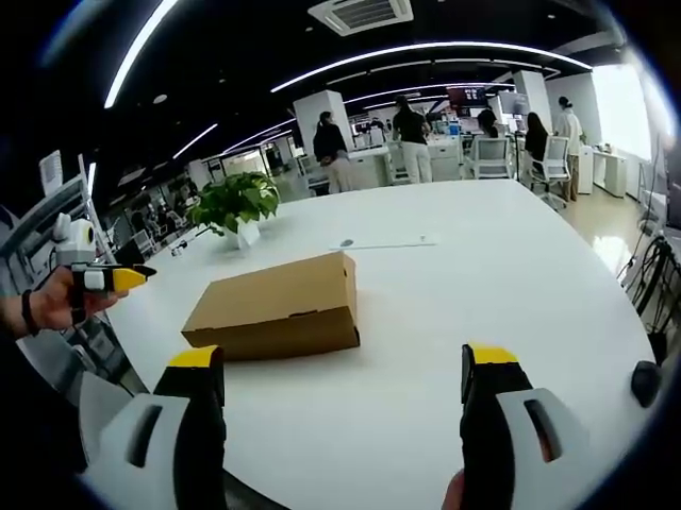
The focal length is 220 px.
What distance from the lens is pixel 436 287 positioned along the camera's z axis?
15.32 inches

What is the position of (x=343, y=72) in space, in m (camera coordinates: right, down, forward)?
(0.031, -3.722, 3.560)

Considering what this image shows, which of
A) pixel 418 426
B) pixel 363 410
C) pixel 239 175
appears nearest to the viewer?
pixel 418 426

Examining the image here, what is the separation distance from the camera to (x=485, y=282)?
1.175 feet

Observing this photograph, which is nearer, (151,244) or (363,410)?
(363,410)

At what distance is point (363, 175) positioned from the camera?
3169mm

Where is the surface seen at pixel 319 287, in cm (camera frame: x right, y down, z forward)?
(-3.2, 5.2, 32.6)

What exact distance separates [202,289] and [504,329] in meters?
0.78

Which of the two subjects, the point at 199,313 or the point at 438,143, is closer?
the point at 199,313

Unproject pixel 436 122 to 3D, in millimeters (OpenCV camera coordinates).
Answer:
(2147, -2932, 4139)

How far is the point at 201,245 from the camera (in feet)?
3.54

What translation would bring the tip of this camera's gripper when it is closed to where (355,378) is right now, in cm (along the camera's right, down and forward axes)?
(0.8, 11.8, 14.4)

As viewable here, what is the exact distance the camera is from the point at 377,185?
3165 millimetres

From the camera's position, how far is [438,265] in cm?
44.4

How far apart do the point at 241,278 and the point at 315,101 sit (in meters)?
5.24

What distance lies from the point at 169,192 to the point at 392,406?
6760mm

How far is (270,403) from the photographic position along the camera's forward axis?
0.26m

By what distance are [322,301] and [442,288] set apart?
22.7 cm

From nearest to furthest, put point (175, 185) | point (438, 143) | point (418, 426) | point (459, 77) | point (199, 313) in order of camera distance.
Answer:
point (418, 426)
point (199, 313)
point (438, 143)
point (459, 77)
point (175, 185)

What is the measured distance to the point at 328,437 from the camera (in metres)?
0.20

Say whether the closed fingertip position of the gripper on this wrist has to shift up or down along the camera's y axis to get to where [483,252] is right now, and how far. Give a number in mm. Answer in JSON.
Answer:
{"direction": "up", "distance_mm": 55}

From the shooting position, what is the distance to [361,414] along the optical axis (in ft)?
0.73

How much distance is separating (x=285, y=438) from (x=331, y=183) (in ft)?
10.89

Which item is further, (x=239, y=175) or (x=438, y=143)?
(x=438, y=143)

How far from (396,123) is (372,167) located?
0.83m

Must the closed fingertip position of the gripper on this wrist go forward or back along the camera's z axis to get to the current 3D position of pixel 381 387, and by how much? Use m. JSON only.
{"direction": "forward", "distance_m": 0.123}

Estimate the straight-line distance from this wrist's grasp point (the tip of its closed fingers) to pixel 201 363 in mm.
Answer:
90
